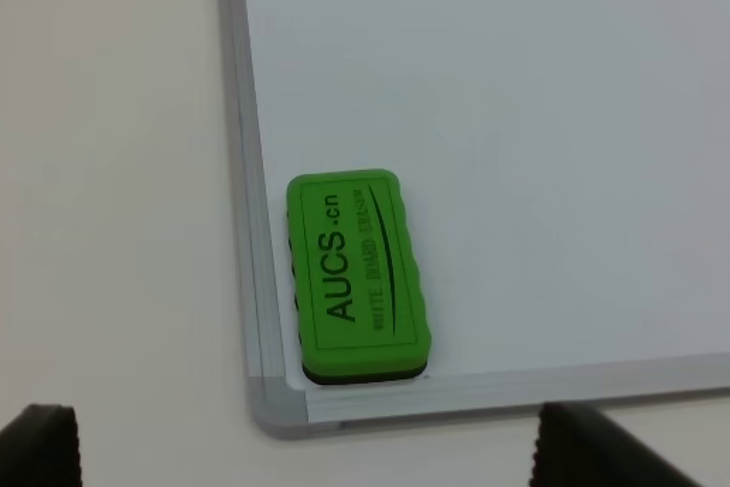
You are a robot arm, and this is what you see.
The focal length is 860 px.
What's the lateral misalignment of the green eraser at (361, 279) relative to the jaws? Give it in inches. For the green eraser at (361, 279): 1.3 inches right.
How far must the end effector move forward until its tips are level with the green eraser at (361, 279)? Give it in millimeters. 256 millimeters ahead.
